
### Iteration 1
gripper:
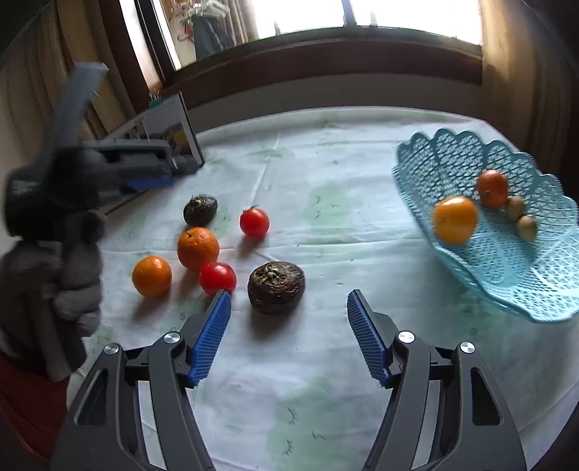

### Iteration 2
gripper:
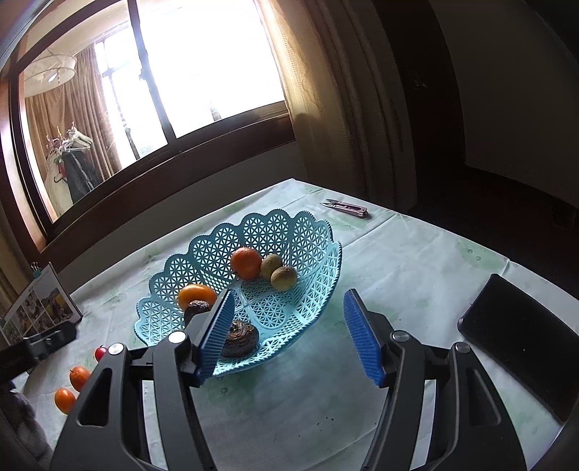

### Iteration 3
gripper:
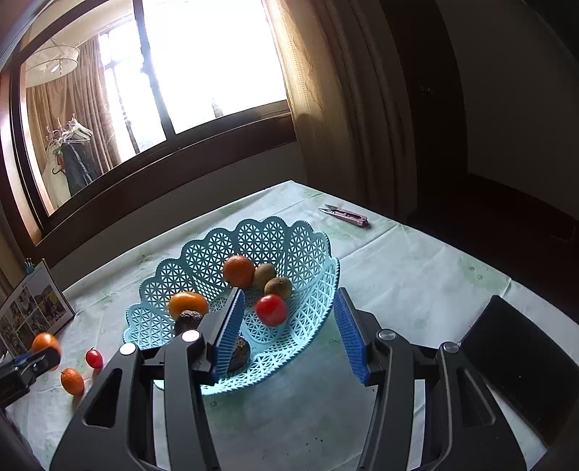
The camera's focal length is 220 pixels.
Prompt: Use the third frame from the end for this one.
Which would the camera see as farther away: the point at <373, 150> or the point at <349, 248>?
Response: the point at <373, 150>


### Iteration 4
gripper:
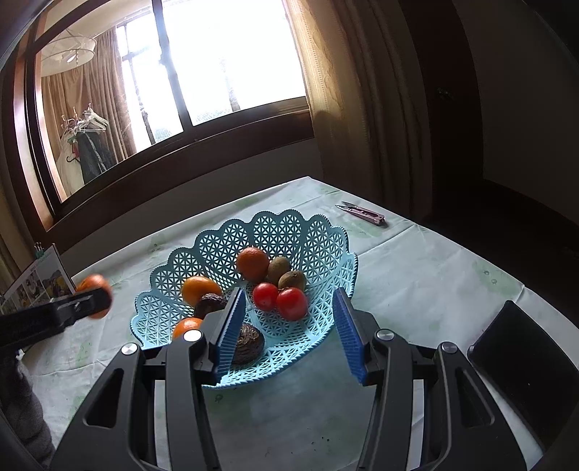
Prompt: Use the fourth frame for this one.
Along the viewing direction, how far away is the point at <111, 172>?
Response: 638 mm

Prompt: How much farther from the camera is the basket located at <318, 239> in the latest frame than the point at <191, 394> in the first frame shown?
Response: 112 mm

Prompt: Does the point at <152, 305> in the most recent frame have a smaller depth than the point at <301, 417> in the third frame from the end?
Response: no

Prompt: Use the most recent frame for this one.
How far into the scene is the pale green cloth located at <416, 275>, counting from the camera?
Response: 199 mm

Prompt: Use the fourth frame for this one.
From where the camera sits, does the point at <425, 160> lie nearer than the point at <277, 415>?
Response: no

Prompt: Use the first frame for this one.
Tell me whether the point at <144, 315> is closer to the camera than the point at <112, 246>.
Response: yes

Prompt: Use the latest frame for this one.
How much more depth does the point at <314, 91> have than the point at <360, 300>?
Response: 480 mm

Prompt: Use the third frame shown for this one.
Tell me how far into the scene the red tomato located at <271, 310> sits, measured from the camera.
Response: 189 mm

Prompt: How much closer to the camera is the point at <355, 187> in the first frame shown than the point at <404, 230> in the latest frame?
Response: 41 mm

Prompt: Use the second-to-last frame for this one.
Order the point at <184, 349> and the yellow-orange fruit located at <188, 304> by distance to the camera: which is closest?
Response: the point at <184, 349>

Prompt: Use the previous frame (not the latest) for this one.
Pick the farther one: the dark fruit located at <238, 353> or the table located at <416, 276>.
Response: the table

